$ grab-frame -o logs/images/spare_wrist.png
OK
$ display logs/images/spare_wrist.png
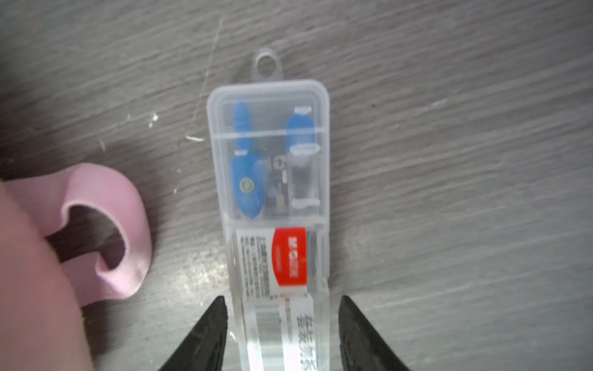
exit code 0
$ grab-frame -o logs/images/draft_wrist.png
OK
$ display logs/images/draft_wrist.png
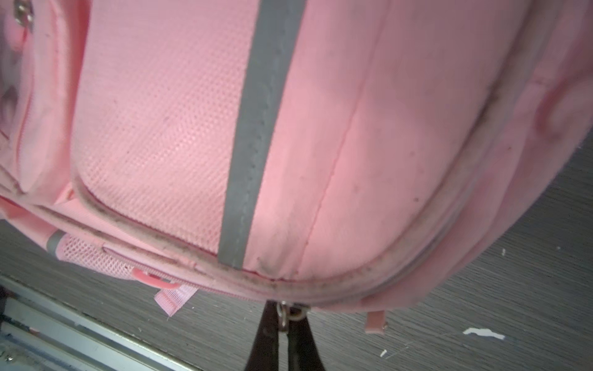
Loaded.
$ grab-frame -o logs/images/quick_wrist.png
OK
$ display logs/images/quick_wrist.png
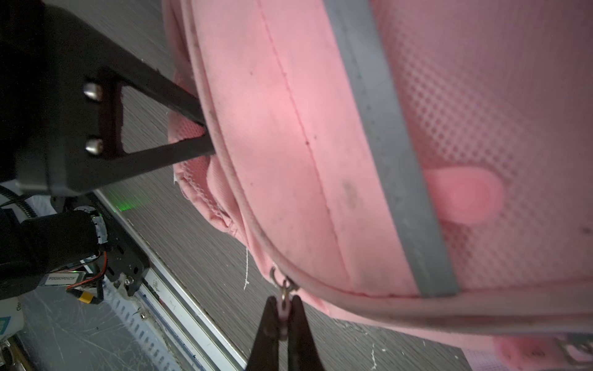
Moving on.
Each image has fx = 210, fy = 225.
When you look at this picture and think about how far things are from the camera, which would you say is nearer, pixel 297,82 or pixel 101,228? pixel 297,82
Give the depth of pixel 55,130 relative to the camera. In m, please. 0.083 metres
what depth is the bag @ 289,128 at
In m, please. 0.075 metres
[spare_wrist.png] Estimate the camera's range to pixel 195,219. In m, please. 0.095 metres
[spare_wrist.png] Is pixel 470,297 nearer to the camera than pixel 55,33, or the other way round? pixel 55,33
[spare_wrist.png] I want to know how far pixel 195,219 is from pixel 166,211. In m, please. 0.013 metres
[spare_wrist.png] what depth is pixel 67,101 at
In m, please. 0.083 metres
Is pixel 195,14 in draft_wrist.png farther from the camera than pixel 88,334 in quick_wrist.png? no
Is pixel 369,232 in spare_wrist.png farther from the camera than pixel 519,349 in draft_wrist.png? no
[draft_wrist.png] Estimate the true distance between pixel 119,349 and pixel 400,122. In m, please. 0.333 metres
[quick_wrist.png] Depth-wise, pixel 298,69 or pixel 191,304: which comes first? pixel 298,69
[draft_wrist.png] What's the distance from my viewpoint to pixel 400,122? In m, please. 0.058 metres
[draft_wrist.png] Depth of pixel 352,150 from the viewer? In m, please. 0.060 metres
